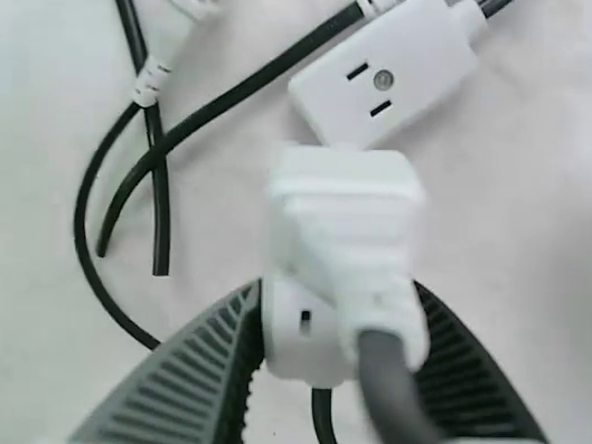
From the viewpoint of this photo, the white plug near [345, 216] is 4 inches away.
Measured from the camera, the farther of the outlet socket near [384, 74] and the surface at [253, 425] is the surface at [253, 425].
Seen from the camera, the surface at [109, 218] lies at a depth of 7 inches.
